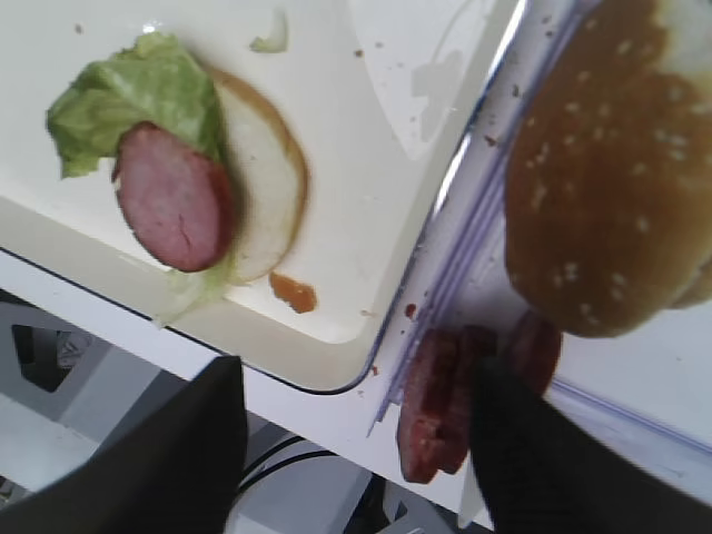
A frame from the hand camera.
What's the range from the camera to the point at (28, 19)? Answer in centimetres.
about 23.2 centimetres

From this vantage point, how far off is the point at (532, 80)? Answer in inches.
about 7.2 inches

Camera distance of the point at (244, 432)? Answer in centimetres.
about 11.9 centimetres

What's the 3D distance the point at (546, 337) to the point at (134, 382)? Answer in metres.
about 0.440 metres

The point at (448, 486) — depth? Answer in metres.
about 0.281 metres

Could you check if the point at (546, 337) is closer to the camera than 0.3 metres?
yes

